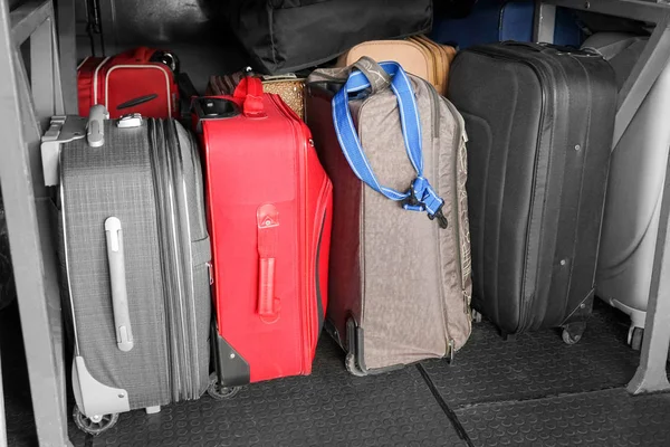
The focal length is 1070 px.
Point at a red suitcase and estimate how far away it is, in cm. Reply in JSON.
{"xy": [262, 236], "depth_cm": 223.7}
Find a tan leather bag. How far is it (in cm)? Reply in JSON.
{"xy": [409, 57], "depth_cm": 270.2}
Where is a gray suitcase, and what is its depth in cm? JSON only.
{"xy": [132, 263], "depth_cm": 213.4}
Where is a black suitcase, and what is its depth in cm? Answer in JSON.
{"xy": [534, 179], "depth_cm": 237.2}
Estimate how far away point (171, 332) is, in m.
2.190
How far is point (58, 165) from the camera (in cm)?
212.7
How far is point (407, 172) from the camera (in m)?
2.327
